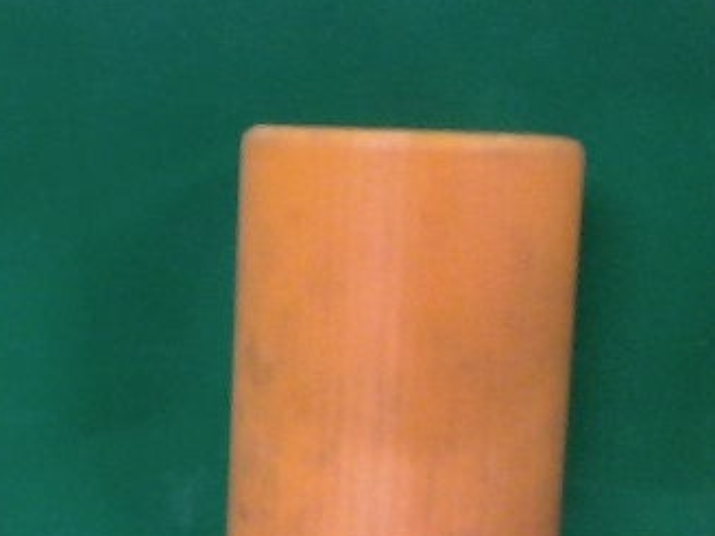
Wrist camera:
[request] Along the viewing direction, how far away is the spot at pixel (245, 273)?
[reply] 13.7 centimetres from the camera.
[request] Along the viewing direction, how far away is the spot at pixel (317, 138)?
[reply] 12.6 centimetres from the camera.
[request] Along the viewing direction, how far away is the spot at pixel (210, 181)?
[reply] 15.6 centimetres from the camera.
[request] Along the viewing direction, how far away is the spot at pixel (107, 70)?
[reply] 15.3 centimetres from the camera.
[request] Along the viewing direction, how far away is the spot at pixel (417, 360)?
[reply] 12.7 centimetres from the camera.
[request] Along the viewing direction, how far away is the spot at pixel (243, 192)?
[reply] 13.7 centimetres from the camera.
